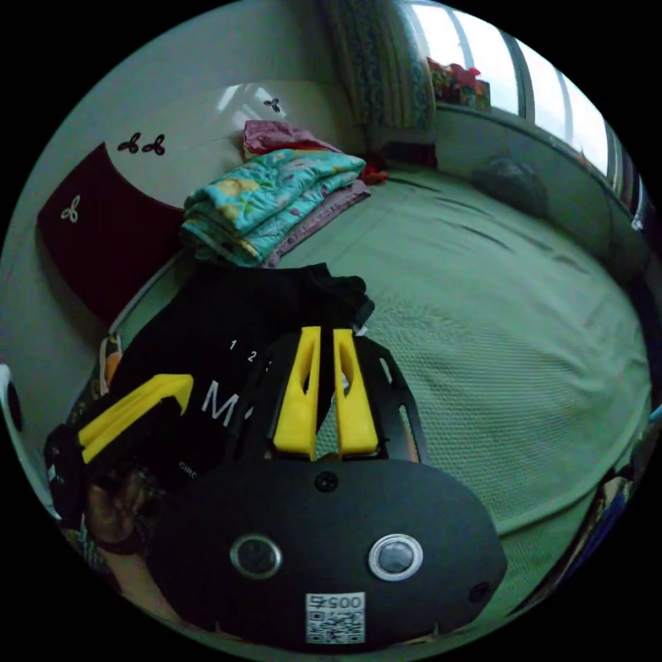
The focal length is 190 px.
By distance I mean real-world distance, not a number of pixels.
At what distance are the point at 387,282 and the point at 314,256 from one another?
18.9cm

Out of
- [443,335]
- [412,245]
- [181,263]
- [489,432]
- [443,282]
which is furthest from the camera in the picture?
[181,263]

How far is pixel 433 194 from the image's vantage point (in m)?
0.563

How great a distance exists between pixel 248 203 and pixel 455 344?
0.463 m

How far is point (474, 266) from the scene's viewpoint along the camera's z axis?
1.094ft

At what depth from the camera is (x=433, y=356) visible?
244mm

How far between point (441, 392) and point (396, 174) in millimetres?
999

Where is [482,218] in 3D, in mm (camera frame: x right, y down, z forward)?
(491, -385, 449)

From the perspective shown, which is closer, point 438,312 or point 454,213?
point 438,312

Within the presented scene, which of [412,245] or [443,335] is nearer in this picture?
[443,335]

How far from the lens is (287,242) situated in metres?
0.433

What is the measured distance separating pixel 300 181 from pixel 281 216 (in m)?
0.105

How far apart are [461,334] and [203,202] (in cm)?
58.6

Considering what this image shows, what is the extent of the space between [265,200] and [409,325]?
1.249 feet

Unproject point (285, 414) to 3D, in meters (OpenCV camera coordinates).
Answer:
(-0.018, 0.030, 0.070)

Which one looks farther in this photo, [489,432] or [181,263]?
[181,263]

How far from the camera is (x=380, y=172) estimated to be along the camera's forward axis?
0.658 meters

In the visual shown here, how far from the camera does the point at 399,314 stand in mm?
294

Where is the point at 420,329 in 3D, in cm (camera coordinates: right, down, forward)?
(13.2, -1.1, 27.2)

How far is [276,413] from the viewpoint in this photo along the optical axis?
6.9 cm

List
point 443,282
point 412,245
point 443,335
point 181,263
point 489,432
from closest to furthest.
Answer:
point 489,432, point 443,335, point 443,282, point 412,245, point 181,263

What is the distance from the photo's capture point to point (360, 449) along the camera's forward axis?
0.060 m

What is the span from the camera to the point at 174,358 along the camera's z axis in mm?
193
